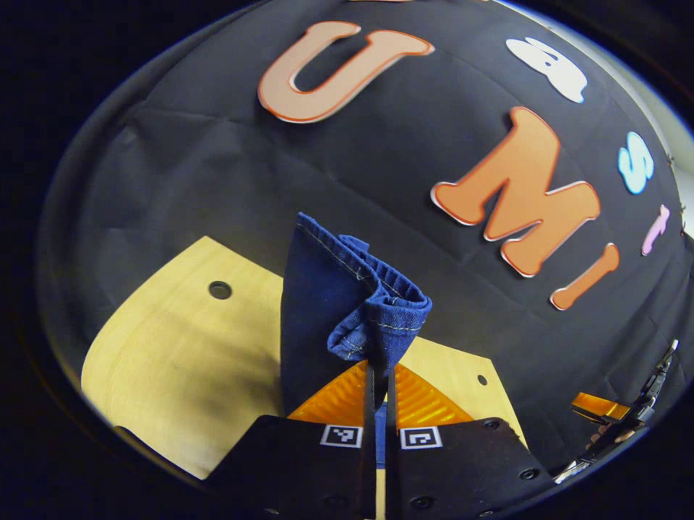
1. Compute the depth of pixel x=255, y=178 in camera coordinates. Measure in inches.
17.6
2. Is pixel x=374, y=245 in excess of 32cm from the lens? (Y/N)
Y
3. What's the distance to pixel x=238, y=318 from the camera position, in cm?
47.2
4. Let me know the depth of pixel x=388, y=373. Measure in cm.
11.0
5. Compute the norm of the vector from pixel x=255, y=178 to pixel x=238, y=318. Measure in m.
0.350
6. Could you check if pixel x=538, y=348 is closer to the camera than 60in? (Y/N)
Y
